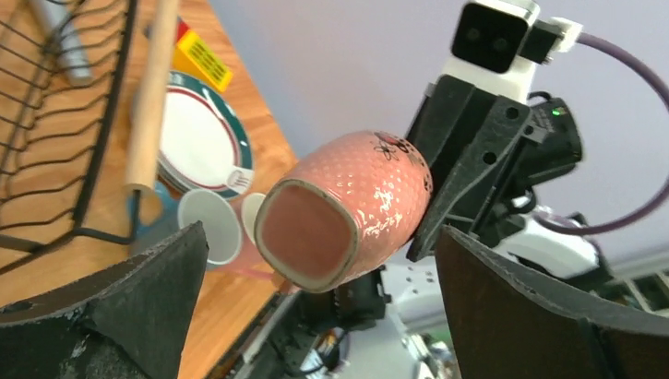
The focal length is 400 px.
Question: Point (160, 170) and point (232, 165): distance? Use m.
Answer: 0.141

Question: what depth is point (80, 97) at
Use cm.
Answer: 45.1

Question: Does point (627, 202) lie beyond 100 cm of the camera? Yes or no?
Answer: no

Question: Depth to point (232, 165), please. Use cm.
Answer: 60.7

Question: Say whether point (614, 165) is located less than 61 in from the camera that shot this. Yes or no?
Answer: yes

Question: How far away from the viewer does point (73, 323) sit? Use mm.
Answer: 68

